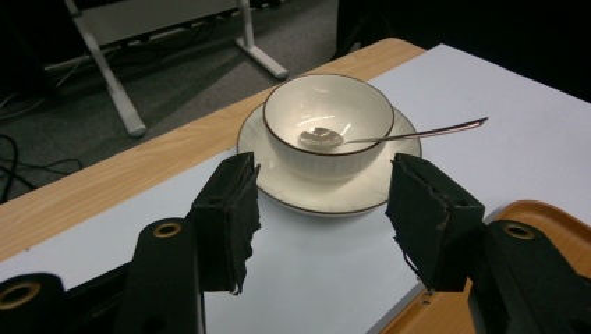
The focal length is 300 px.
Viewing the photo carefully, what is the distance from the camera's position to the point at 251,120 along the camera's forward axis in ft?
1.055

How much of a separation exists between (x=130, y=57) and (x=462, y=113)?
1.889 metres

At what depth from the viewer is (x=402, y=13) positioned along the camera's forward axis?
1247 millimetres

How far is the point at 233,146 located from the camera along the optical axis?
34.4 centimetres

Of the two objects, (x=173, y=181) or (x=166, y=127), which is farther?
(x=166, y=127)

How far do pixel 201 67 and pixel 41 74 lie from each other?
0.707 metres

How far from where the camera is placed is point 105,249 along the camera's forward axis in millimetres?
260

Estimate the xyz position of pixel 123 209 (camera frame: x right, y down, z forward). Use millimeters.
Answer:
(-165, 40, 288)

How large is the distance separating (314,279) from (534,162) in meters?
0.270

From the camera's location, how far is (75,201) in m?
0.319

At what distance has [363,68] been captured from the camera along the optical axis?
19.13 inches

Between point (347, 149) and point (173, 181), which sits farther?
point (173, 181)

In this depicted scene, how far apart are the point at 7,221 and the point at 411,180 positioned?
1.288ft

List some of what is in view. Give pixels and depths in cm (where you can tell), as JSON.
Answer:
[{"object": "white bowl", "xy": [328, 121], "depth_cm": 31.4}, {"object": "metal spoon", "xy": [390, 137]}, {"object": "saucer", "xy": [328, 199], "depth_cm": 27.7}]

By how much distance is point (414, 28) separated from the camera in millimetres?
1223

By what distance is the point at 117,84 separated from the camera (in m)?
1.444

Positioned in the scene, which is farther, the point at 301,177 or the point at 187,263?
the point at 301,177

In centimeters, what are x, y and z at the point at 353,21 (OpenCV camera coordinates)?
(27.3, -69.0, 142.4)
